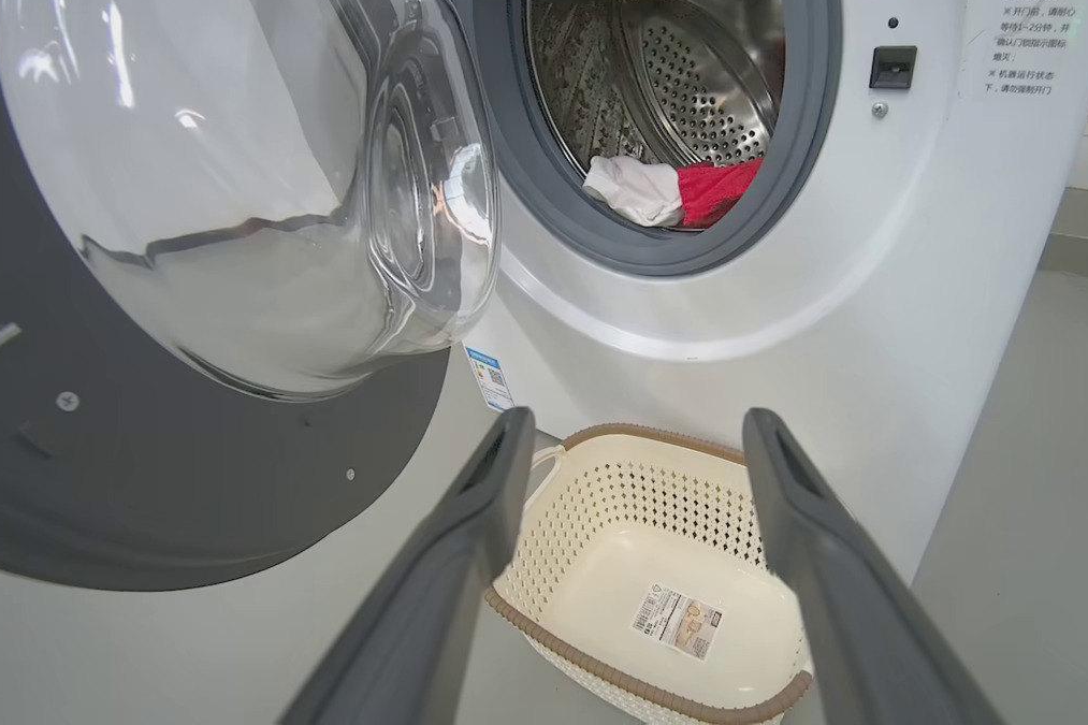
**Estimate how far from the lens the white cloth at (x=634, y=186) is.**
0.53 m

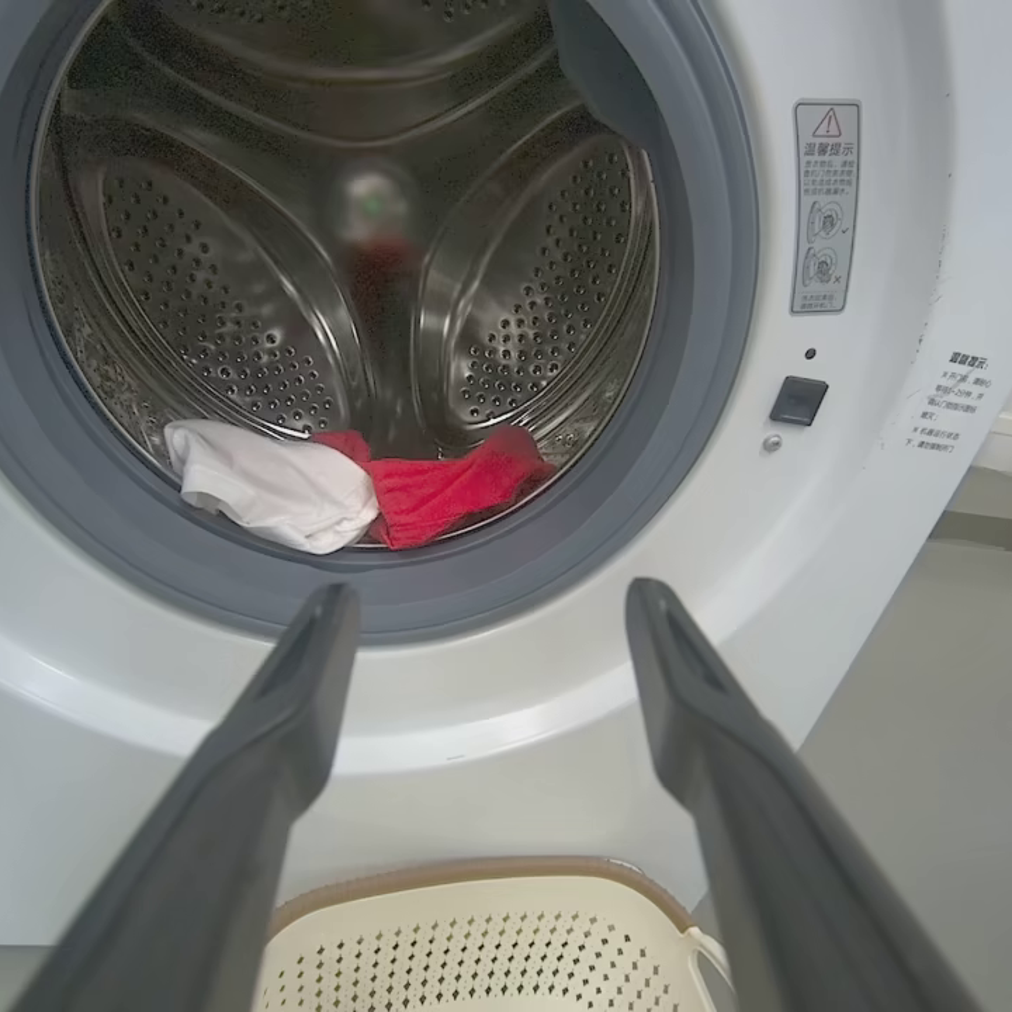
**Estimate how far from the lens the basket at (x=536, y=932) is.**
0.50 m

